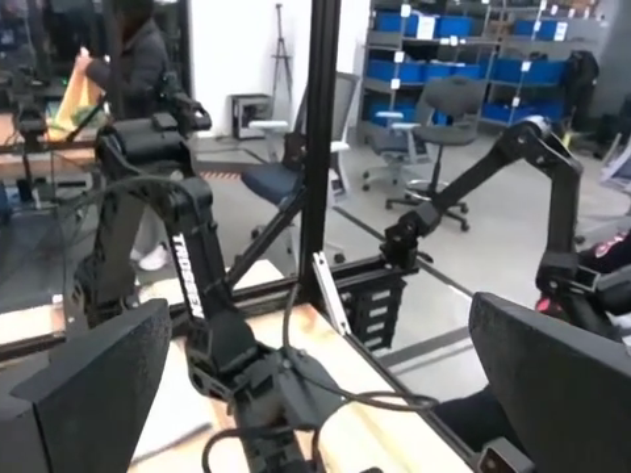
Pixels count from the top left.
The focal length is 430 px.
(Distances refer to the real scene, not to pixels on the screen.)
Point 17,393 lies at a distance from point 355,330 of about 35.6 in.
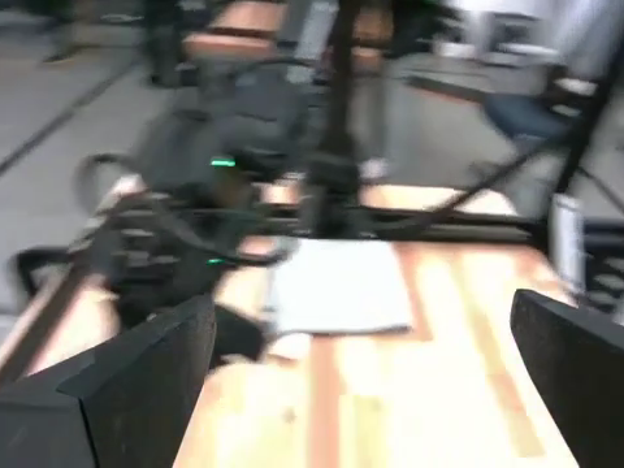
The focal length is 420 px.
Point 108,50 lies at a distance from point 107,46 of about 3.6 in.
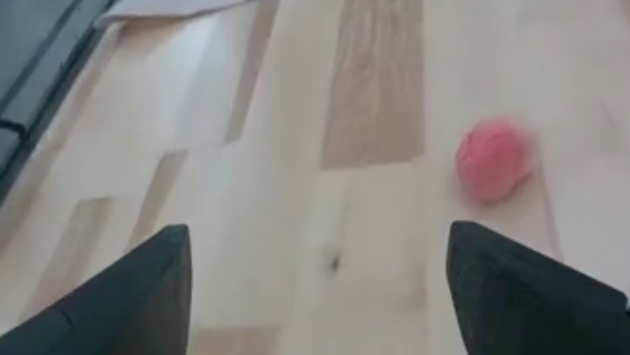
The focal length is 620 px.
Point 458,300 lies at a distance from point 327,213 of about 5.9 in.
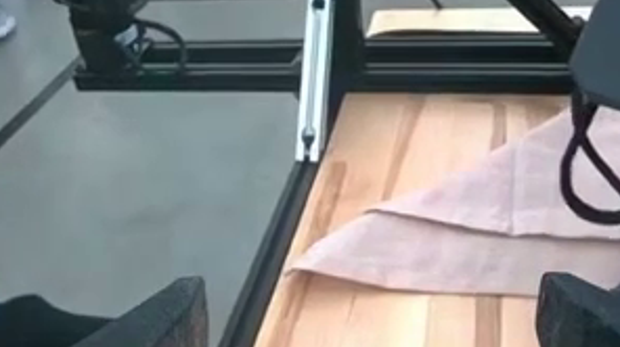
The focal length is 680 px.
Point 329,88 lies at a distance from point 453,228 of about 7.6 in.
